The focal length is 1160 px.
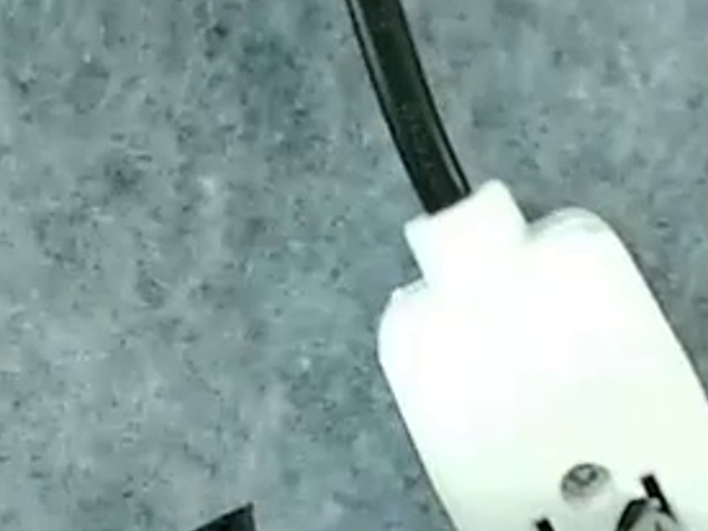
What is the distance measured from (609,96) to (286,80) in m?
0.04

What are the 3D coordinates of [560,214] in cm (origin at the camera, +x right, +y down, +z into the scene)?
(2.3, -0.6, 13.2)

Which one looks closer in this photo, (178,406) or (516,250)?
(516,250)

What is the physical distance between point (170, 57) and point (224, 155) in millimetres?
12

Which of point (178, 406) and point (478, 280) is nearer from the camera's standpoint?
point (478, 280)

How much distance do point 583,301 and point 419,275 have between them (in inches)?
0.90

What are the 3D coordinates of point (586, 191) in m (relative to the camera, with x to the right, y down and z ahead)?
(0.026, -0.008, 0.133)

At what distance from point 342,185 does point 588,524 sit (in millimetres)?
47

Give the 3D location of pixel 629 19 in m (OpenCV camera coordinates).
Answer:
(0.030, -0.026, 0.130)

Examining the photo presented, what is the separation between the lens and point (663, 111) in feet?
0.43

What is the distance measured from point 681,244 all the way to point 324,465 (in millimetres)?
50

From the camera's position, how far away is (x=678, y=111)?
5.15 inches

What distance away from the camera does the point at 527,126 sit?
13.3 cm

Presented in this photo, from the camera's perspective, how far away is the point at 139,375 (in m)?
0.14

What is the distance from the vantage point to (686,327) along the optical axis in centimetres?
13.5

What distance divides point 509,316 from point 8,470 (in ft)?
0.23

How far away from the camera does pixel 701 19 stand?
0.423ft

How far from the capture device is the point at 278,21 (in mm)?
133

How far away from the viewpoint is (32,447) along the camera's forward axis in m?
0.15

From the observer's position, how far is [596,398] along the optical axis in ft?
0.40
